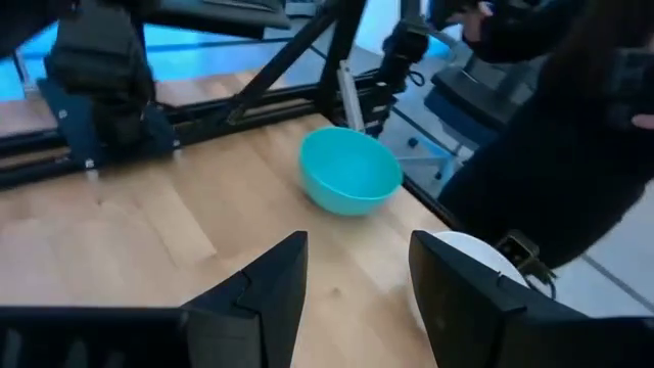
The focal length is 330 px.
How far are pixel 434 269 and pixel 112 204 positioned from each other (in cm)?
43.1

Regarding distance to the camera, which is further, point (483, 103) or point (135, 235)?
point (483, 103)

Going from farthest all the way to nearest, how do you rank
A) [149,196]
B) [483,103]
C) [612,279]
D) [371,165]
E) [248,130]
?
1. [612,279]
2. [483,103]
3. [248,130]
4. [371,165]
5. [149,196]

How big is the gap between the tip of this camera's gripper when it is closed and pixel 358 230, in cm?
37.3

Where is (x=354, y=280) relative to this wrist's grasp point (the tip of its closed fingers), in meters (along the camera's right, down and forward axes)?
(0.020, 0.099, 0.308)

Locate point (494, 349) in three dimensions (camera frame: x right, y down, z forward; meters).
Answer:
(0.030, 0.030, 0.060)

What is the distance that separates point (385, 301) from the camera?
40.7cm

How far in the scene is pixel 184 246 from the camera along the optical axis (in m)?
0.39

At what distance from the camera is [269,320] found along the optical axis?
62 mm

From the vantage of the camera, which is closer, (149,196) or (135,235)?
(135,235)

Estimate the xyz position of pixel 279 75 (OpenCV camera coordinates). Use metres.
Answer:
(-0.081, -0.179, 0.529)

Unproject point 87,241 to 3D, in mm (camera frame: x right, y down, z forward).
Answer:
(-268, 61, 361)

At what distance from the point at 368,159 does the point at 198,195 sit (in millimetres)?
253

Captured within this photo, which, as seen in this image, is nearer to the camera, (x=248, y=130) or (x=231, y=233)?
(x=231, y=233)

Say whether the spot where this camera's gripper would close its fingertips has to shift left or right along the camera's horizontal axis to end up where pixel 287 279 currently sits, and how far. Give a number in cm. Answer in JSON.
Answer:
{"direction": "left", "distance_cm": 2.0}

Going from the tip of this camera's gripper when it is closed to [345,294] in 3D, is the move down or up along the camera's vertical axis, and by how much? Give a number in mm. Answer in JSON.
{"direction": "down", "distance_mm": 111}

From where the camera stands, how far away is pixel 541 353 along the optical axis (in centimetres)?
4.8

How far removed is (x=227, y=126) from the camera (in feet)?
1.77

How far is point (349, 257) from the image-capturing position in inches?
17.33

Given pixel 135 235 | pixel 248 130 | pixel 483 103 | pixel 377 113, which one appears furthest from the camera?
pixel 483 103

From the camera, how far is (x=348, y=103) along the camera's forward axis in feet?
2.04

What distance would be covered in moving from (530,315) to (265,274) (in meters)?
0.05

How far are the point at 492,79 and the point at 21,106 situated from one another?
1868mm

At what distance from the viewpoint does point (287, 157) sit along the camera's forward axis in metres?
0.55

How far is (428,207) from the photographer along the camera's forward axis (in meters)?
0.56

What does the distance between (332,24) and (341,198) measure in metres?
0.33

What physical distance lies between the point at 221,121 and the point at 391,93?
1.495 feet
